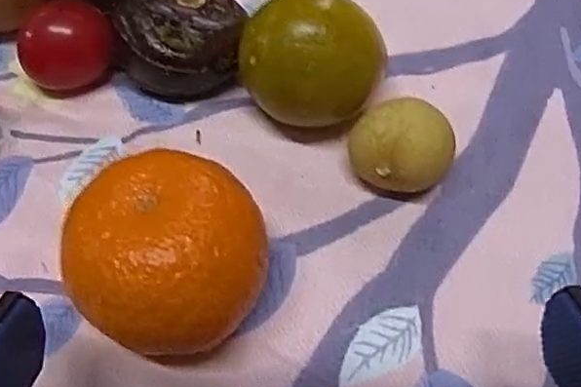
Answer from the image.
The estimated width of the orange fruit near (165, 251) is 4 centimetres.
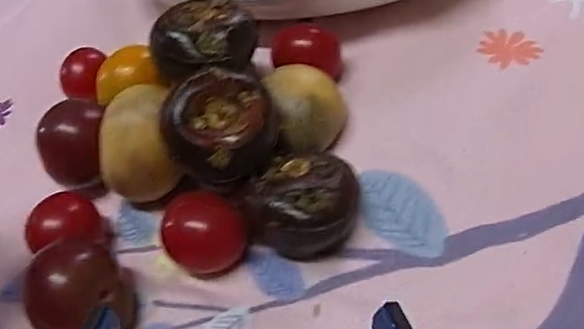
The estimated width of the dark brown fruit near (303, 202) is 4 centimetres.
